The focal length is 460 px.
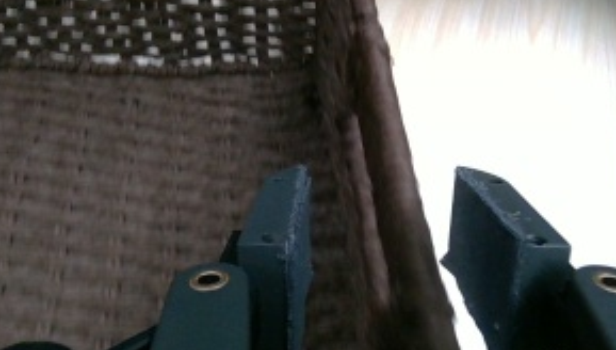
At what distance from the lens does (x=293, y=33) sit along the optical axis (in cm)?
26.2

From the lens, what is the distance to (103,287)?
0.730ft

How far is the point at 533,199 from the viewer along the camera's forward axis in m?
0.260

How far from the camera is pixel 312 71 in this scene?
0.271 meters

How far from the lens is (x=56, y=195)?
24.3cm

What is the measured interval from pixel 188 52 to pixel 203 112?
1.49 inches

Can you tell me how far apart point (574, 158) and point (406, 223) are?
23.1cm

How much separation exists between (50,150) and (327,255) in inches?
6.19

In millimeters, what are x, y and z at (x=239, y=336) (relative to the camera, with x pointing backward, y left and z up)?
(-59, 8, -20)

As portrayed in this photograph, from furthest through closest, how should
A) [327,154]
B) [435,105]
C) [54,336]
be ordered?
[435,105]
[327,154]
[54,336]

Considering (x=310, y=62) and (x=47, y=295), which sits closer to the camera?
(x=47, y=295)

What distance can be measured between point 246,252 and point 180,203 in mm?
176

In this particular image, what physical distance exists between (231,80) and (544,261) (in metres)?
0.233

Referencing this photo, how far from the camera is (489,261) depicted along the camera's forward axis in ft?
0.272

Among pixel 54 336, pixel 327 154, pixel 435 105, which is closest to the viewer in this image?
pixel 54 336

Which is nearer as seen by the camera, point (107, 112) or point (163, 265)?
point (163, 265)

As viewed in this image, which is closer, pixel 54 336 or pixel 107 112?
pixel 54 336

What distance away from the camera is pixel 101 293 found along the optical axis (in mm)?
221

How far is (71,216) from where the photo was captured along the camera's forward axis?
0.238 m

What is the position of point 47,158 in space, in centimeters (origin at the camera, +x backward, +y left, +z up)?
(-25.2, 13.6, 0.8)

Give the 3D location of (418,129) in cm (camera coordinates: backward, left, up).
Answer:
(-28.0, -6.8, 2.8)

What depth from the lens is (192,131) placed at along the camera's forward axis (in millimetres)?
261

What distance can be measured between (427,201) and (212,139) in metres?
0.125
